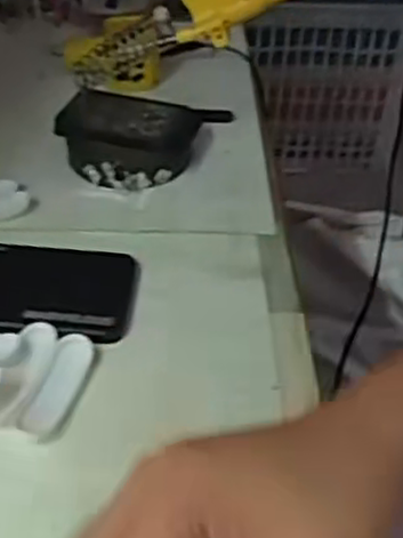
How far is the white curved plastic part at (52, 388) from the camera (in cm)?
44.6
